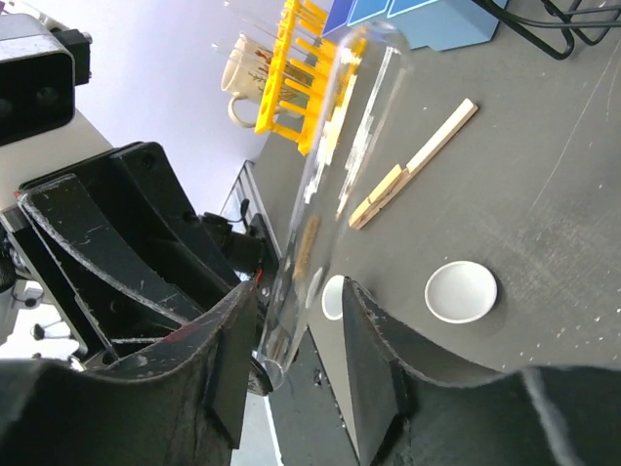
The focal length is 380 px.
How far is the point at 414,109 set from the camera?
417mm

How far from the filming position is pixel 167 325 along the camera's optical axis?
17.0 cm

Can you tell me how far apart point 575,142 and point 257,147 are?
0.69m

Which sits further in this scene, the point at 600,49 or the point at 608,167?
the point at 600,49

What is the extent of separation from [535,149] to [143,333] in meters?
0.29

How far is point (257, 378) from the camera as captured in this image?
0.15 m

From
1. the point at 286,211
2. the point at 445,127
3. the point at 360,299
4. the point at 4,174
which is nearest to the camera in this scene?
the point at 360,299

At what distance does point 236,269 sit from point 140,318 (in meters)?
0.44

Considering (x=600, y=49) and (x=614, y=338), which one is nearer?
(x=614, y=338)

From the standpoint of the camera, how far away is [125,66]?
70.6 centimetres

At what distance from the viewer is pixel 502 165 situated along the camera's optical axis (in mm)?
305

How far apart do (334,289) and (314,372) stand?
11.4 cm

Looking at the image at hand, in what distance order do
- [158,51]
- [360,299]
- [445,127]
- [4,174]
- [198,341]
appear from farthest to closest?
[158,51], [445,127], [4,174], [360,299], [198,341]

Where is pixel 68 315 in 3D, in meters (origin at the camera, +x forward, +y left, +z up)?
(0.176, 0.112, -0.038)

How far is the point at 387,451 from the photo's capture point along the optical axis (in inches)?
2.75

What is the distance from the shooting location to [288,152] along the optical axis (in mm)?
686

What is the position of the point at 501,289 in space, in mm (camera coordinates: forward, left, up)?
(278, -139, -41)

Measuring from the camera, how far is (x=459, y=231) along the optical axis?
324mm

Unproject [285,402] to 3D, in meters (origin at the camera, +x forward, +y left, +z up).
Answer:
(0.472, 0.031, -0.210)

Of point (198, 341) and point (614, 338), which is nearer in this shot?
point (198, 341)

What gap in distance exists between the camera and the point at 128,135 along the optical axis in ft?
2.55

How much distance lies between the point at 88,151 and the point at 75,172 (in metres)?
0.02

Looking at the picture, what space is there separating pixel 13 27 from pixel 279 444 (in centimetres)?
46.3
